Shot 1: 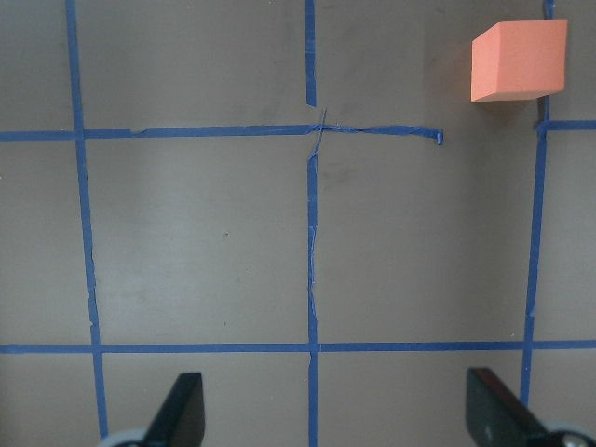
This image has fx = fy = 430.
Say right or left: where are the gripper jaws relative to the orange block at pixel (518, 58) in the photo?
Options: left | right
left
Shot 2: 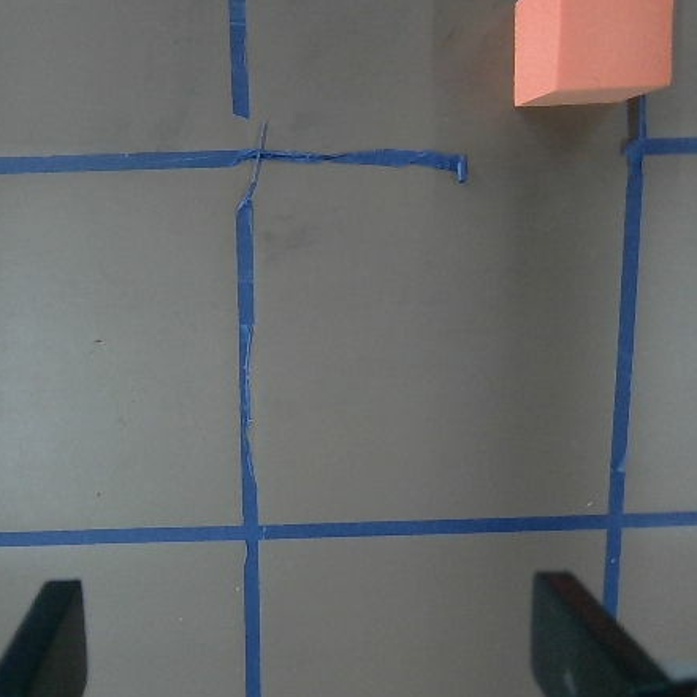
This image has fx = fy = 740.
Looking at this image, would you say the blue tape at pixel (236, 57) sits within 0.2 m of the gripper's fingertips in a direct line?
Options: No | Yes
No
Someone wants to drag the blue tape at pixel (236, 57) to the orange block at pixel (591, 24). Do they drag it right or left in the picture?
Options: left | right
right
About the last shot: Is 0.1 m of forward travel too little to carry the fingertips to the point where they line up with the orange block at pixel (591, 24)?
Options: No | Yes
Yes
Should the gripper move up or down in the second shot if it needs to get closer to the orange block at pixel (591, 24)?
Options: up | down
up
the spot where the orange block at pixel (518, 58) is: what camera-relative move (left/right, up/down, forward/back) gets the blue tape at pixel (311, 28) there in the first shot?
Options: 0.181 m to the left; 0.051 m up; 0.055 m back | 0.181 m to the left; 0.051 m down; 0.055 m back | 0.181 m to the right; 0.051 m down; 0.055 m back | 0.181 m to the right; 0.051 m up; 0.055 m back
0.181 m to the right; 0.051 m down; 0.055 m back
